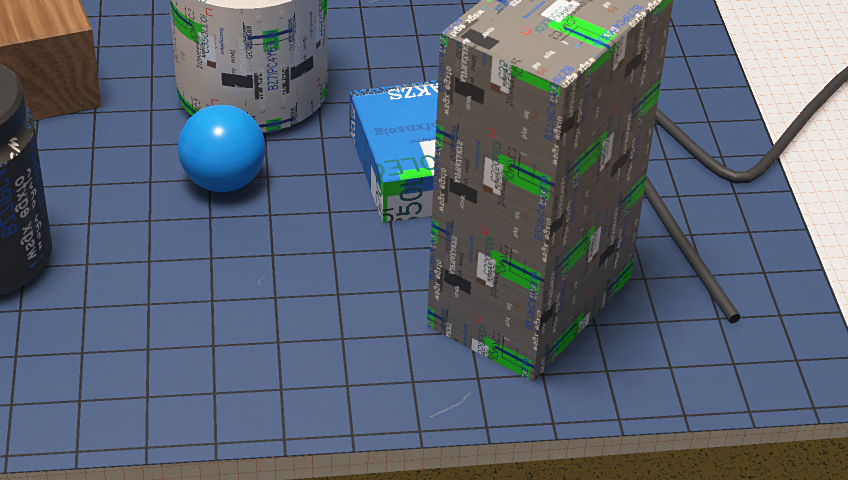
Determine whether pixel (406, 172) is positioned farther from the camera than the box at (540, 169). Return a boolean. true
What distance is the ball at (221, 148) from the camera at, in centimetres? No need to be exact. 83
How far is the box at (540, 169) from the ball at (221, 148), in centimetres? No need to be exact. 20
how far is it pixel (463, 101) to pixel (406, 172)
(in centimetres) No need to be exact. 14
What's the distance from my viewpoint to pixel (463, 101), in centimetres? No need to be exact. 70
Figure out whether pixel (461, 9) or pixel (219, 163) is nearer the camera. pixel (219, 163)
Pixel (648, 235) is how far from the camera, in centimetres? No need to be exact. 85
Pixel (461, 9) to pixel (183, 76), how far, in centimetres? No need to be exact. 18
